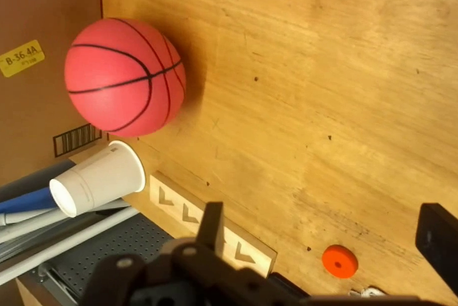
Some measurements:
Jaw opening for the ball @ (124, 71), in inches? 4.4 inches
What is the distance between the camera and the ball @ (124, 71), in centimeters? 32.9 centimeters
